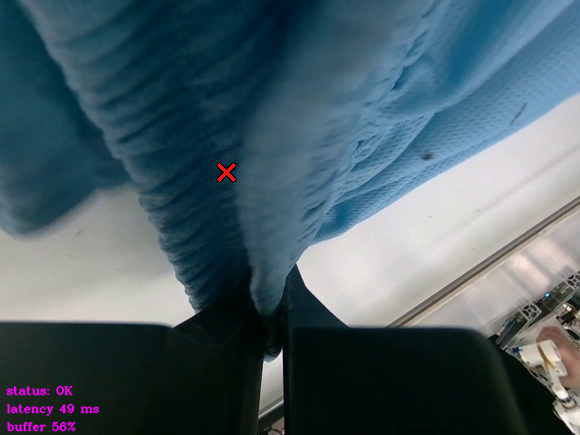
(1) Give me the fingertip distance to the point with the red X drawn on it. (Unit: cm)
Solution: 6
